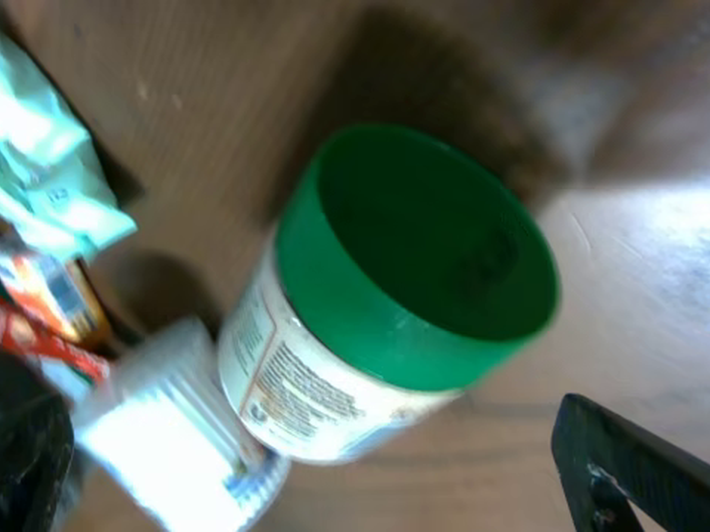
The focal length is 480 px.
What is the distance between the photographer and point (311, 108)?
0.152 m

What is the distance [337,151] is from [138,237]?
166mm

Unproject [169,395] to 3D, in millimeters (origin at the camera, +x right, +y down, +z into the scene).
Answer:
(-81, 56, 201)

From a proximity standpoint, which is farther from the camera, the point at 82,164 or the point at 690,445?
the point at 82,164

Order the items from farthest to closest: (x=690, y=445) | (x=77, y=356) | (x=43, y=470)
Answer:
(x=77, y=356)
(x=690, y=445)
(x=43, y=470)

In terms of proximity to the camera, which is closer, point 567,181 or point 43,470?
point 43,470

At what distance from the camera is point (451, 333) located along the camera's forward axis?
93 mm

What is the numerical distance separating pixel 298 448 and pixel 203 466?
0.102 m

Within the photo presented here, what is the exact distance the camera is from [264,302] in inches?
4.43

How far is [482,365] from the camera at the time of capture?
10.4 centimetres

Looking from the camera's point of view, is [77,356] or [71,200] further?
[77,356]

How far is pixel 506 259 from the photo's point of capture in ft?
0.365

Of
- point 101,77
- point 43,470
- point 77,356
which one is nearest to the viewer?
point 43,470

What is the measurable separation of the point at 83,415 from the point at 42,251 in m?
0.088

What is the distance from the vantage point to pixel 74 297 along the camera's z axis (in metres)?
0.272

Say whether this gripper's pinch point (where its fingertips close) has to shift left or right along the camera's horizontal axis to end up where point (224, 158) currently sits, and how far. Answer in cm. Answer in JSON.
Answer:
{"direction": "left", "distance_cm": 4.0}

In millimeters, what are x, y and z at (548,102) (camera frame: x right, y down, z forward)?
(47, -40, 122)

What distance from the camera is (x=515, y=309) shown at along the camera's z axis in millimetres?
104

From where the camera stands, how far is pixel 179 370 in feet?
0.678

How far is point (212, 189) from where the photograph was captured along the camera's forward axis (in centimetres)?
19.1

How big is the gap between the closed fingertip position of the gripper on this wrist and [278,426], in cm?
3.6

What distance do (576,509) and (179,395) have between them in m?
0.163

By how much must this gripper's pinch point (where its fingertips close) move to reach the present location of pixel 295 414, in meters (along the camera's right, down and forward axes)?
(-0.005, 0.003, 0.027)

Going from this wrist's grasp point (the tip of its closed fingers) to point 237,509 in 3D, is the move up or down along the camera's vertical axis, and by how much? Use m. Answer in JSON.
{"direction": "down", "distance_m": 0.078}

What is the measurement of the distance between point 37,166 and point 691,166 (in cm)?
23.0

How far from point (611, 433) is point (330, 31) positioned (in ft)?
0.389

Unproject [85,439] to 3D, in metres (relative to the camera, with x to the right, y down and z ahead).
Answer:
(-0.118, 0.077, 0.199)
